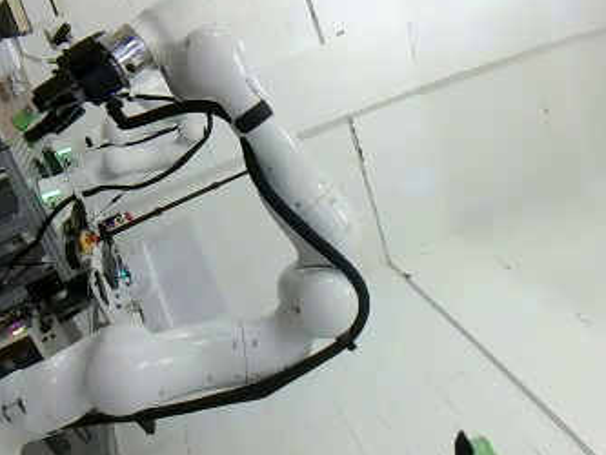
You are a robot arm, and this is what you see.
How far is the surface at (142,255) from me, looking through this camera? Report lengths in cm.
285.8 centimeters
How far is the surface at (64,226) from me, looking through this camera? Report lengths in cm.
259.2 centimeters
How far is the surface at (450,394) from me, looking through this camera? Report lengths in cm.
313.1 centimeters
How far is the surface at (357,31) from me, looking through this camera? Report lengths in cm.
386.3 centimeters
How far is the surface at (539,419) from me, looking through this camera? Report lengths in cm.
274.7 centimeters
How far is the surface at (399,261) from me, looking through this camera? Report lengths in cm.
443.3 centimeters
